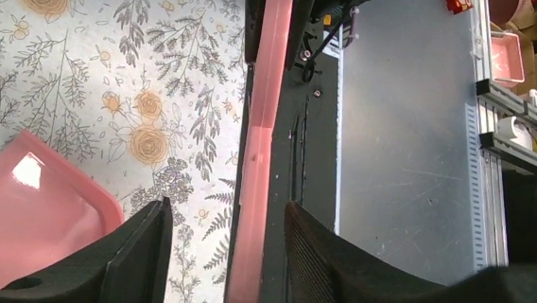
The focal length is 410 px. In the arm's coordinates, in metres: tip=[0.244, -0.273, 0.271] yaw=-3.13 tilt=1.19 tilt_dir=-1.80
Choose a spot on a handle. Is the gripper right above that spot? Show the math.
Handle: at (251, 198)
Going straight down, the gripper lands at: (225, 206)
Offset right in the image ≈ -0.001 m
Offset up in the image ≈ 0.001 m
Image right, in the arm's axes = (cos(yaw), sin(yaw)) = (cos(-3.13), sin(-3.13)) = (-1.000, -0.012)
Image up, in the arm's axes = (-sin(yaw), cos(yaw)) = (0.012, -1.000)
Move = offset right × image right + offset up × image up = -0.001 × (-1.000, -0.012) + 0.001 × (0.012, -1.000) = (0.001, -0.001) m
New position = tip + move = (0.244, -0.273) + (0.001, -0.001) = (0.245, -0.274) m
Length of the move = √(0.001² + (-0.001)²) = 0.001 m
Lined up (within 0.02 m)? 0.001 < 0.02, so yes
